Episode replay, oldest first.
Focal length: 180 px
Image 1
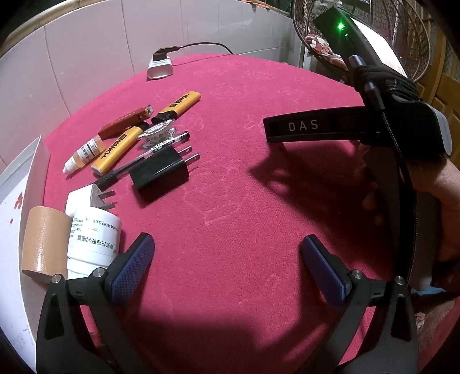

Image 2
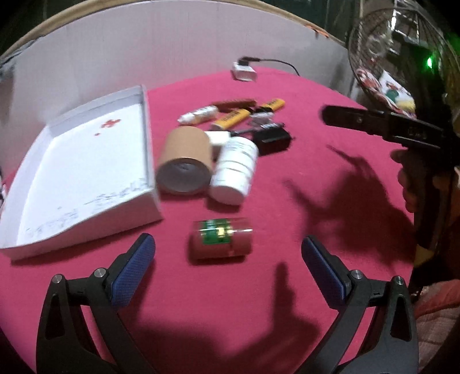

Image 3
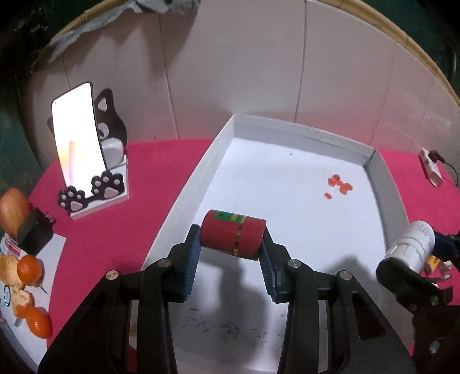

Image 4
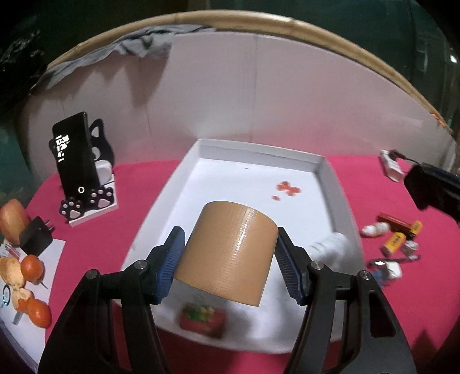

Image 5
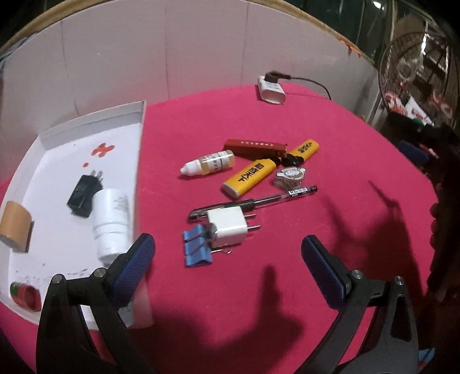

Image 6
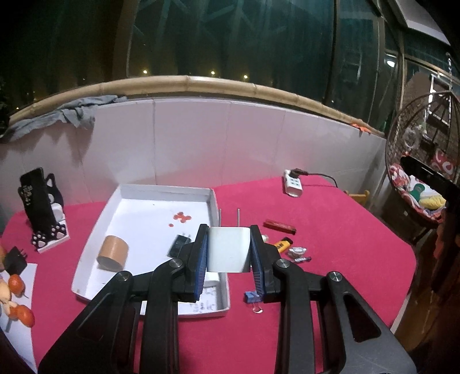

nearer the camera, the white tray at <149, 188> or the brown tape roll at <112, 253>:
The brown tape roll.
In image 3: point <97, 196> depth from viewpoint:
7.0 inches.
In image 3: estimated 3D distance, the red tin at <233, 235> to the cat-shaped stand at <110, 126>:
9.1 inches.
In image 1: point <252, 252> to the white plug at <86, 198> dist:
4.9 inches.
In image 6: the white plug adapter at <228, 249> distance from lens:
3.9 inches.
